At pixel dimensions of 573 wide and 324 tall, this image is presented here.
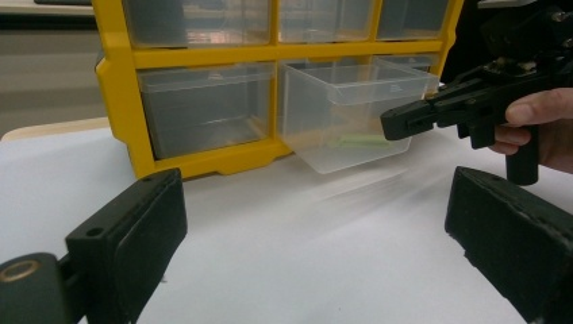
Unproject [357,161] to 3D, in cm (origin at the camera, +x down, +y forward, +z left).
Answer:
(-0.1, 27.2, -6.5)

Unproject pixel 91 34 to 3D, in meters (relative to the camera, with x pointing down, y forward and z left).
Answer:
(-0.395, 0.898, 0.604)

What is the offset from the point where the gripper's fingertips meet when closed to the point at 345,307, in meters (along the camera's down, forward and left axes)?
(0.080, 0.063, -0.026)

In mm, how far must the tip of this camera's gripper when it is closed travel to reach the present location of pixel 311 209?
145

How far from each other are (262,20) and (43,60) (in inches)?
37.30

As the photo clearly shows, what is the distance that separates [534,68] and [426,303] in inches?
7.49

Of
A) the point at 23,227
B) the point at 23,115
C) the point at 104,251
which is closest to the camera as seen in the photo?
the point at 104,251

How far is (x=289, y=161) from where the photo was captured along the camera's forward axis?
32.5 cm

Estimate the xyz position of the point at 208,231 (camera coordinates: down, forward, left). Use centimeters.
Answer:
(5.3, 22.6, 6.0)

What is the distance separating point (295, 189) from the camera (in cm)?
28.0

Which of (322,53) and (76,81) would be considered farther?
(76,81)

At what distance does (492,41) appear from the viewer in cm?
24.5

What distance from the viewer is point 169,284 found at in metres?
0.184

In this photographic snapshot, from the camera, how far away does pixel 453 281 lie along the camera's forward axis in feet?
0.642

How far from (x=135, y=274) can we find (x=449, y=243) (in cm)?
22.9

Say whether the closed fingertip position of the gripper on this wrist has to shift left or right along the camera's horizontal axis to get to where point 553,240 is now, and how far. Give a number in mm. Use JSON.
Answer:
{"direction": "right", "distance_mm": 40}

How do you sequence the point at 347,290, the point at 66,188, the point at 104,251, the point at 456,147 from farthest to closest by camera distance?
the point at 456,147 > the point at 66,188 > the point at 347,290 > the point at 104,251

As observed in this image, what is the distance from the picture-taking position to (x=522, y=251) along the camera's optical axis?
0.062 m

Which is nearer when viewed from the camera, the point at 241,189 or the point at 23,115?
the point at 241,189

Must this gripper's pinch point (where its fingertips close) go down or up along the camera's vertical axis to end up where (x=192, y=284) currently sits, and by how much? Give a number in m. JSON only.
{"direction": "down", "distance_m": 0.070}

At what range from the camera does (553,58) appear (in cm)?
21.1

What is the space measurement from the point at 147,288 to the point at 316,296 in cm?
12.9

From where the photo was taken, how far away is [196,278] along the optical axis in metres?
0.188

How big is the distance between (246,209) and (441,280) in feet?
0.503

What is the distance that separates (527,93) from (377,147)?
0.380 ft

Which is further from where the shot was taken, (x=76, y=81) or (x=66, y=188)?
(x=76, y=81)

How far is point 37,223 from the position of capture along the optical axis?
22.3 cm
